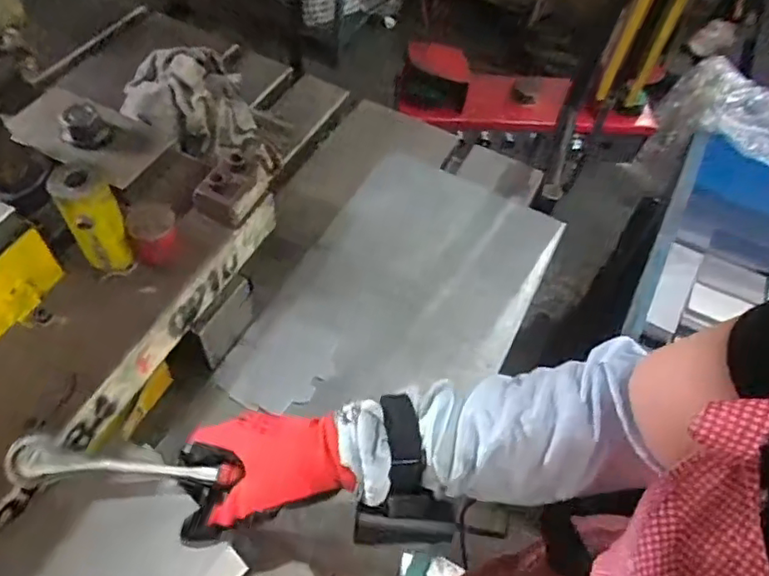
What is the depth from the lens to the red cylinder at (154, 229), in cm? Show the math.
Edge pixels: (151, 201), (151, 265)
Actual span across the line of sight ≈ 5.5 cm
Apparent span = 265 - 201 = 64 px
Focal length ≈ 590 px
Depth = focal length * actual span / apparent span = 590 * 5.5 / 64 = 50.7 cm
